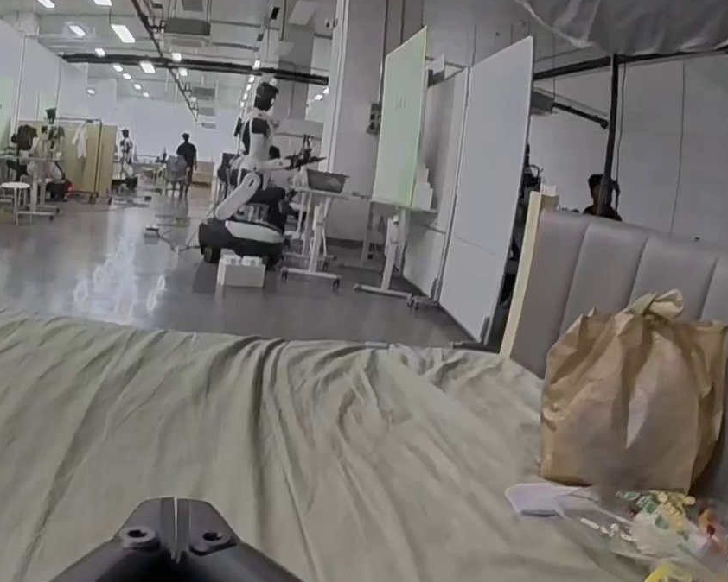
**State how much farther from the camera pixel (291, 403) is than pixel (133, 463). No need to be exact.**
10in

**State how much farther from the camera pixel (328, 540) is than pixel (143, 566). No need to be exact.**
15in

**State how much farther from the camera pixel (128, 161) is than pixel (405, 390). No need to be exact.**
209in

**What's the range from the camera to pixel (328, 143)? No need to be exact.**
231in

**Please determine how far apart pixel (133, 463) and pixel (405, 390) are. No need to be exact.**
20in

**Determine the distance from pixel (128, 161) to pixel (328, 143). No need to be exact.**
112in

